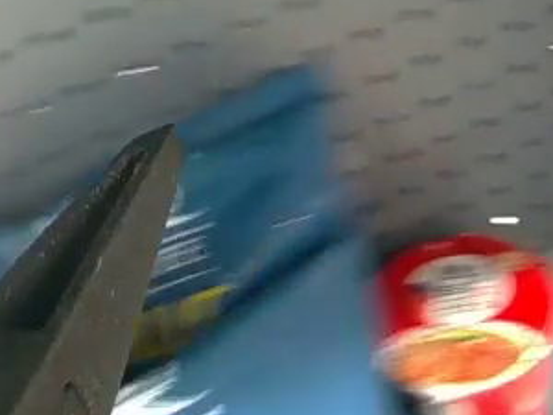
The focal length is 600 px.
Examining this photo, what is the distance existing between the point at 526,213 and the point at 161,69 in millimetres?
212

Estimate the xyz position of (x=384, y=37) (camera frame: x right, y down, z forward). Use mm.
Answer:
(49, -77, 270)

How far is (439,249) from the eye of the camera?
32.0 centimetres

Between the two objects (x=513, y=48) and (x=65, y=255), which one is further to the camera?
(x=513, y=48)

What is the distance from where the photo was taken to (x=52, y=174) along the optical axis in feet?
0.94

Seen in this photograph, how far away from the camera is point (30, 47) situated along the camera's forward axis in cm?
25.8

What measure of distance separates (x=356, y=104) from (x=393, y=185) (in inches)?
1.97

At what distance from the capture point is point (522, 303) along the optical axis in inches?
11.04

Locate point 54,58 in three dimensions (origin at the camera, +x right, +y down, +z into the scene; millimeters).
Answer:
(-90, -61, 261)

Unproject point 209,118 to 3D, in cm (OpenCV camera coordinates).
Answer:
(-3.0, -4.0, 28.1)

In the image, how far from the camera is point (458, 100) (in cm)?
28.9

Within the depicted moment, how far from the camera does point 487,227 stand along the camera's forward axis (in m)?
0.33

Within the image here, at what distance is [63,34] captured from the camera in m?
0.26

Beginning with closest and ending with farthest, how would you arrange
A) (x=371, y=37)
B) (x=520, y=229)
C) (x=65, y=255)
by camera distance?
1. (x=65, y=255)
2. (x=371, y=37)
3. (x=520, y=229)

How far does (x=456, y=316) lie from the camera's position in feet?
0.93

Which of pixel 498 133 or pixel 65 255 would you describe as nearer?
pixel 65 255

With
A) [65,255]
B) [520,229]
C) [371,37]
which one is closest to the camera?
[65,255]

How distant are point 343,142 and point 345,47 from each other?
4.6 cm

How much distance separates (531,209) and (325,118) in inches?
5.47

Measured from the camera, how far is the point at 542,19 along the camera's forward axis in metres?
0.28

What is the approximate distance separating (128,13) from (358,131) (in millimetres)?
113

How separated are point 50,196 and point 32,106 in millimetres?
43
